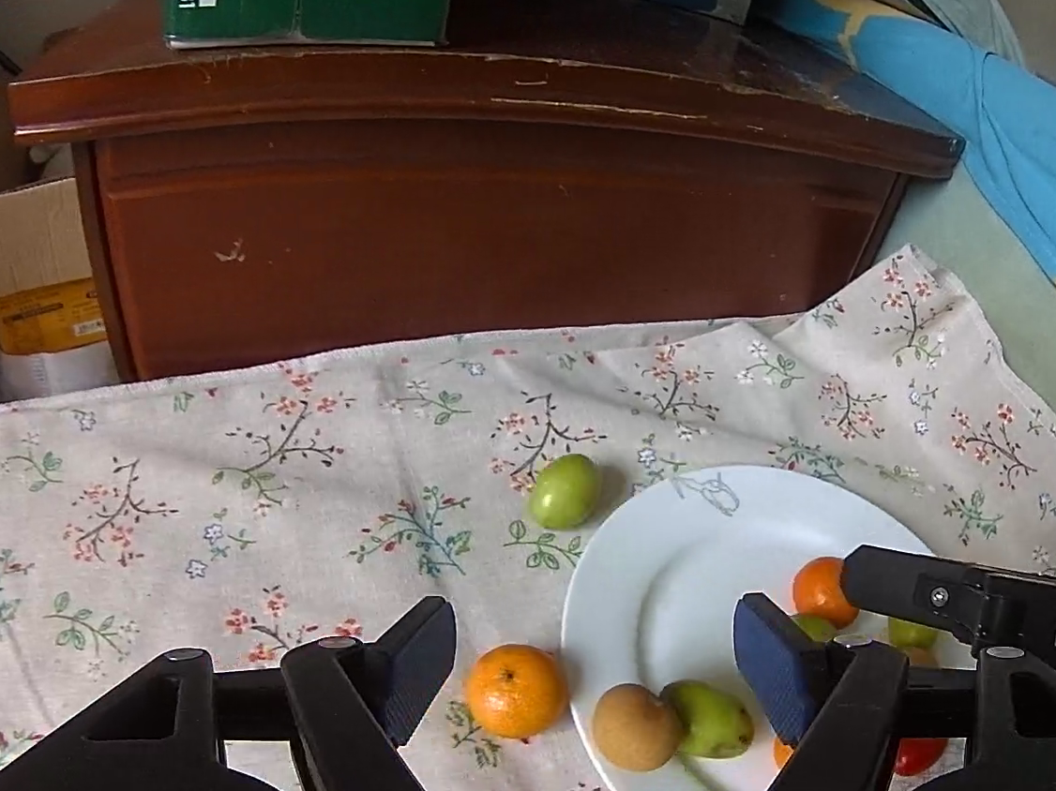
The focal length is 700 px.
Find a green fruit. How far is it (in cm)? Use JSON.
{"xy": [564, 491], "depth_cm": 29.8}
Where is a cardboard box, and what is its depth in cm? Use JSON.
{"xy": [25, 263], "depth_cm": 33.0}
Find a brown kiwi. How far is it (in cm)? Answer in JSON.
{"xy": [636, 727], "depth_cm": 21.2}
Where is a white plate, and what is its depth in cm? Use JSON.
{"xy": [691, 544], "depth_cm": 30.4}
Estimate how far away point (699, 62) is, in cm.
30.6
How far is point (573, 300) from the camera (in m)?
0.376
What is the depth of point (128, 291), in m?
0.269
